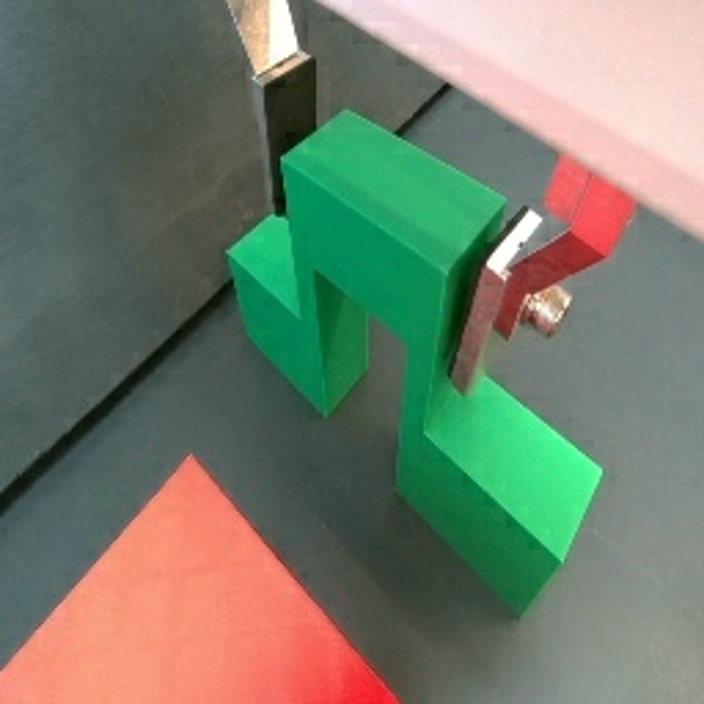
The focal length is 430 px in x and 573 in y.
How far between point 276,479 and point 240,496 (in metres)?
0.016

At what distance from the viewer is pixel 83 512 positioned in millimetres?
187

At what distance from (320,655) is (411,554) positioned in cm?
7.4

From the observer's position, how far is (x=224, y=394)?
215 mm

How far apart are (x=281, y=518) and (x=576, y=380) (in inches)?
5.84

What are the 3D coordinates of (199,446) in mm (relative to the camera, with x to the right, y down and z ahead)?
(-67, 32, 200)

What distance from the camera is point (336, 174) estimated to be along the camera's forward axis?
12.7cm

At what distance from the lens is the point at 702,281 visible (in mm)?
238

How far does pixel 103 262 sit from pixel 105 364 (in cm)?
3.7

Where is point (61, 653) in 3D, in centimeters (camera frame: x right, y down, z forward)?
(-7.1, 5.7, 10.8)

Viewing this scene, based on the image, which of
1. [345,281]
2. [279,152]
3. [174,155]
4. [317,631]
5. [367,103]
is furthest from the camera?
[367,103]

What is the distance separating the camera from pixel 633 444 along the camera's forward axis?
19.1 centimetres

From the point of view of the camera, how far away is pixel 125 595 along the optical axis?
0.114 meters

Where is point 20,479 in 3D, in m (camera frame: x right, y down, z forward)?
(-0.148, 0.043, 0.196)

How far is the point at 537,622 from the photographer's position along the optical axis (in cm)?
15.8

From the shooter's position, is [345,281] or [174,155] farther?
[174,155]

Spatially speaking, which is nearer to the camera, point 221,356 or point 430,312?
point 430,312

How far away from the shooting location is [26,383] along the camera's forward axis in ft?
0.612

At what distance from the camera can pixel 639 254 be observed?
0.825ft

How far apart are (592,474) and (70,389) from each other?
21.4cm

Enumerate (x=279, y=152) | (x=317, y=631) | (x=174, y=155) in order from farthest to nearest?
(x=174, y=155)
(x=279, y=152)
(x=317, y=631)

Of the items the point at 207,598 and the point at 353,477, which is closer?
the point at 207,598

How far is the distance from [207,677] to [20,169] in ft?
0.601
